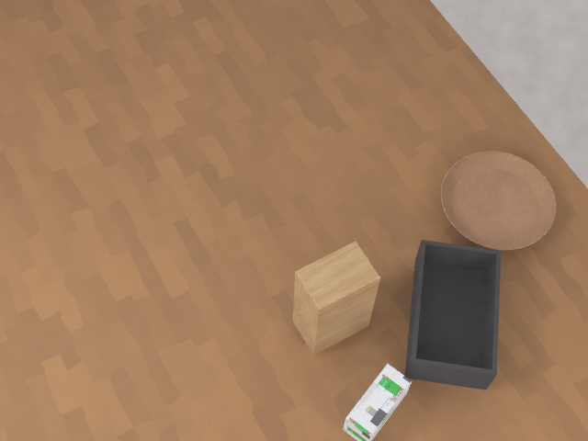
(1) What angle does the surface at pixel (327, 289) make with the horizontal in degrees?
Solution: 0
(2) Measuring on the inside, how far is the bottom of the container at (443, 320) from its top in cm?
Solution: 4.7
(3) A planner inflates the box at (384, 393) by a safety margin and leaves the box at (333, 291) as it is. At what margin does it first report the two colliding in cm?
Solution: 6.0
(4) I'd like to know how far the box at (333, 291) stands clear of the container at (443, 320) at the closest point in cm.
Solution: 4.7
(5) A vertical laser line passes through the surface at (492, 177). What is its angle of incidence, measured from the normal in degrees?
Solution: 0
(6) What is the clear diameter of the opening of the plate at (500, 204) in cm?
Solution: 14.1
